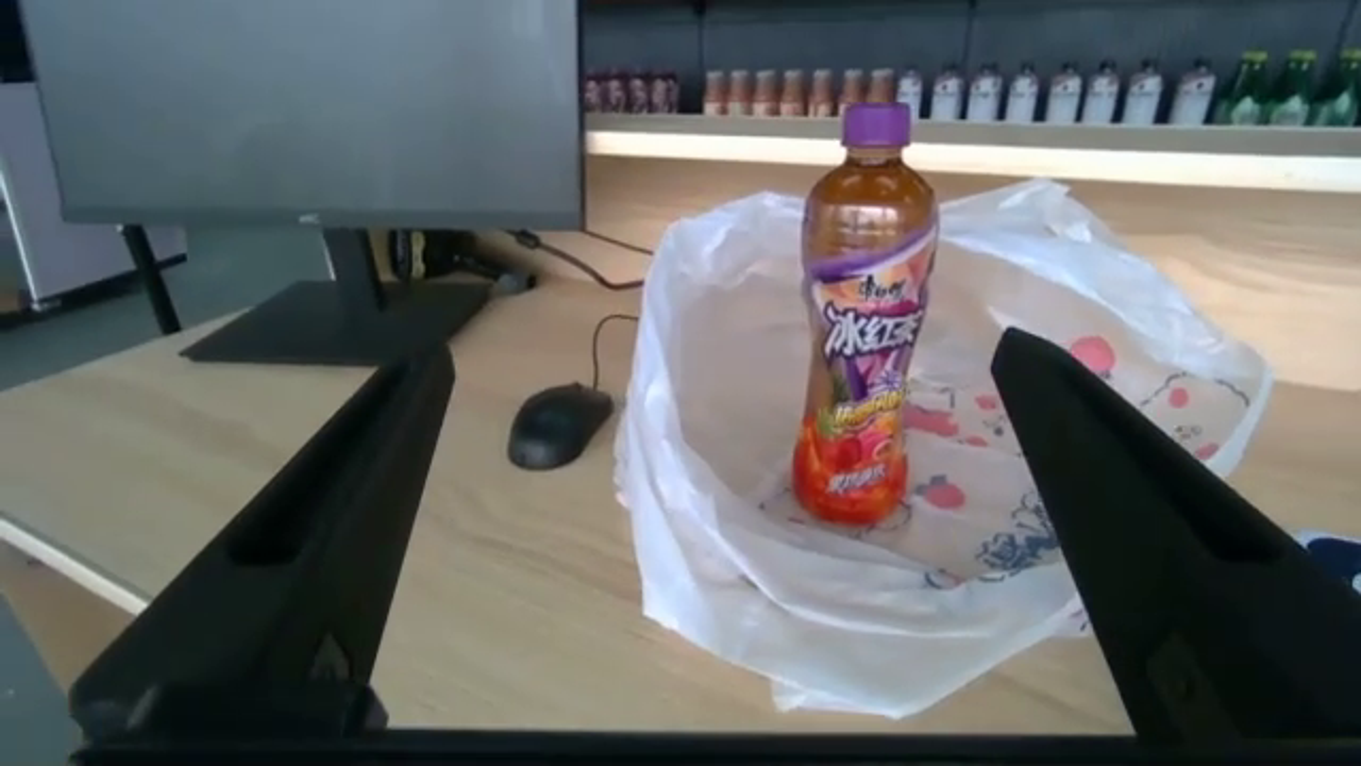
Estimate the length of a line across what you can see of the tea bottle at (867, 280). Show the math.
Physical size ~ 22.2 cm
Endpoints: (860, 527), (873, 103)
Apparent size = sqrt((873 - 860)**2 + (527 - 103)**2) = 424 px
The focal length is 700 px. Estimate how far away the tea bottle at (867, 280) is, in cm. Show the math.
Depth = focal length * physical size / apparent size = 700 * 22.2 / 424 = 36.7 cm
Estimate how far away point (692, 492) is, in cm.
32.1
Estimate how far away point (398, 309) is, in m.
0.698
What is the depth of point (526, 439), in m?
0.467
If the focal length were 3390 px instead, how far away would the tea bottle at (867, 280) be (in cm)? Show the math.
Depth = focal length * physical size / apparent size = 3390 * 22.2 / 424 = 177.5 cm
